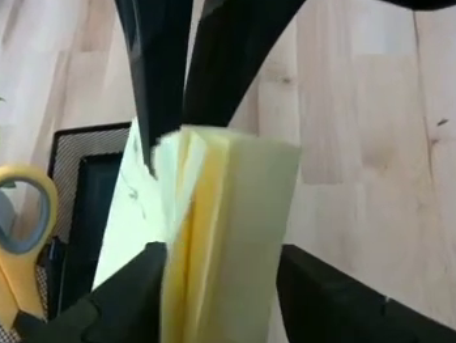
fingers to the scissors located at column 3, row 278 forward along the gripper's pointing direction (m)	0.096
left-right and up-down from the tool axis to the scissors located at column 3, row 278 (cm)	left 10.7, then down 6.5
